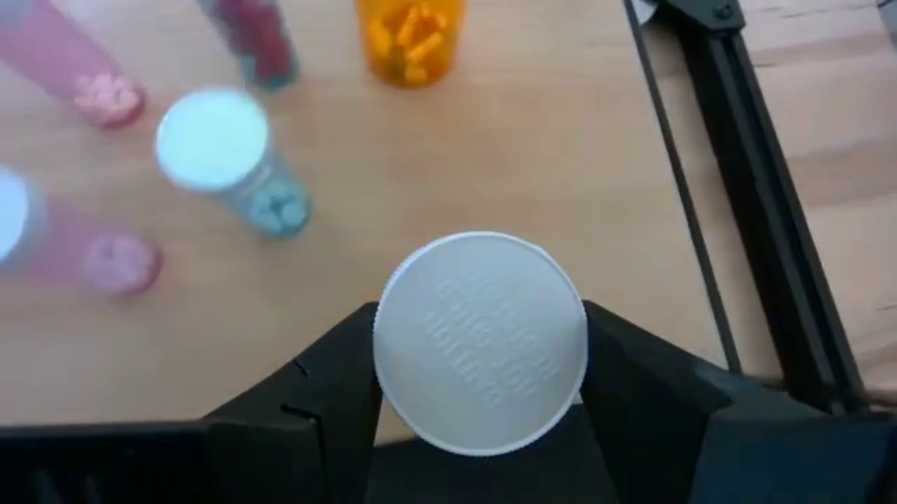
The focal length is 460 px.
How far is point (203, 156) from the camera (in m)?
0.109
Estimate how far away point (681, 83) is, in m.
0.248
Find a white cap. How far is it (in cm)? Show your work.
Pixel: (481, 331)
Edge pixels: (480, 233), (480, 455)
Apparent size = 455 − 233 = 222 px
True size ≈ 4.5 cm
Depth = focal length × true size / apparent size = 460 × 4.5 / 222 = 9.3 cm
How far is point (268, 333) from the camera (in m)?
0.161
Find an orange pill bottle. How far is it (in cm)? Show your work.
Pixel: (409, 27)
Edge pixels: (363, 43), (457, 43)
Apparent size = 457 − 363 = 94 px
True size ≈ 3.5 cm
Depth = focal length × true size / apparent size = 460 × 3.5 / 94 = 17.1 cm
